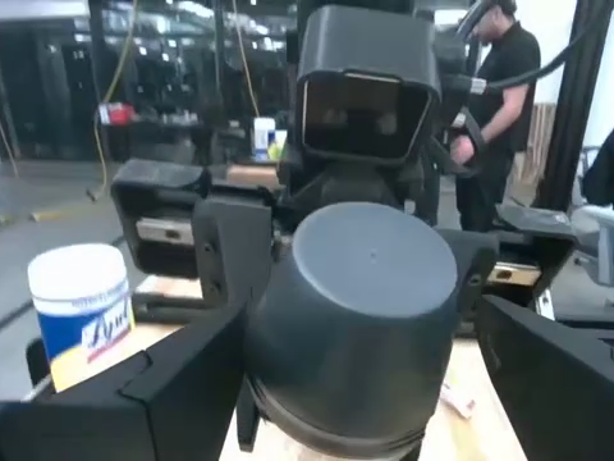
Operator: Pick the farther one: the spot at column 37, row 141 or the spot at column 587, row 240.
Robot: spot at column 37, row 141
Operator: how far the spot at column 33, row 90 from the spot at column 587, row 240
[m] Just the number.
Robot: 5.69
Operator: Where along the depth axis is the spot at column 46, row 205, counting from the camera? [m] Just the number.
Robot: 4.22
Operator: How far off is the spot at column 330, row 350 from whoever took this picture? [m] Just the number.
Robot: 0.08
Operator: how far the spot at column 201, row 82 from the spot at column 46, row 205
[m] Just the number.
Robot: 2.02
